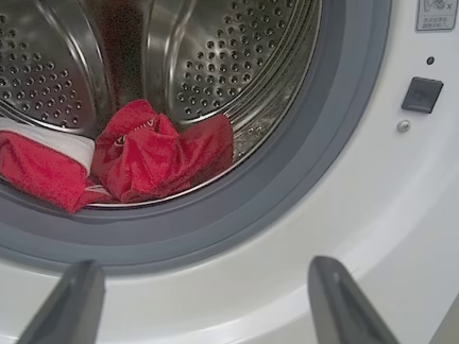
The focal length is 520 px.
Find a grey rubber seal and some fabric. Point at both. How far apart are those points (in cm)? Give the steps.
Grey rubber seal: at (168, 235), depth: about 37.2 cm
Fabric: at (154, 160), depth: about 40.9 cm
Offset in the image plane: about 5.7 cm
Depth offset = 40.9 - 37.2 = 3.7 cm
Distance = sqrt(offset in the image plane^2 + depth offset^2) = sqrt(5.7^2 + 3.7^2) = 6.8 cm
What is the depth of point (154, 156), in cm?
40.8
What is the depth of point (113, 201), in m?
0.420
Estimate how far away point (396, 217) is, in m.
0.369
